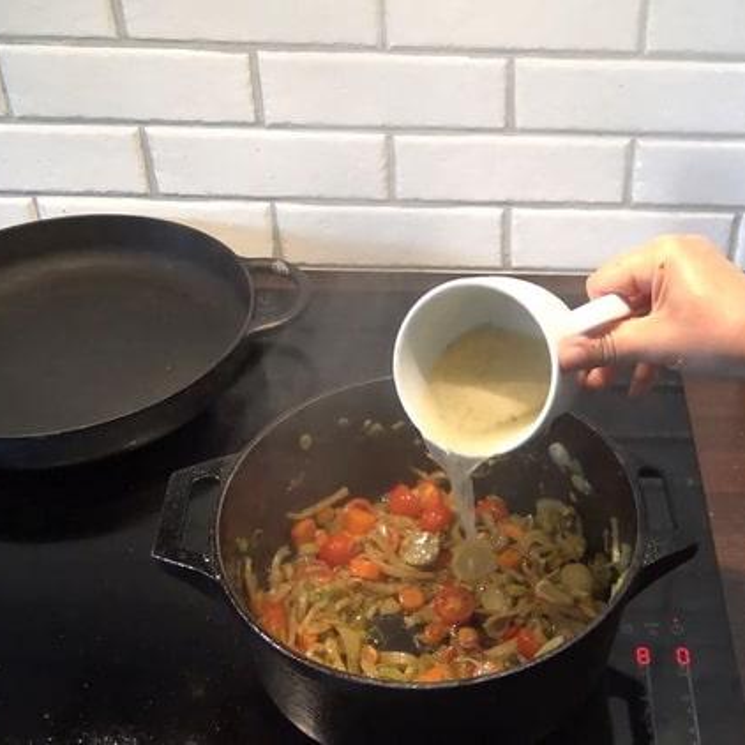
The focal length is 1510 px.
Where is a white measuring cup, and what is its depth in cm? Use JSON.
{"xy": [500, 313], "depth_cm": 76.5}
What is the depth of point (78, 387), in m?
0.891
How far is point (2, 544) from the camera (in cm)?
83.5
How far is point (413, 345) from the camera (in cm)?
76.1
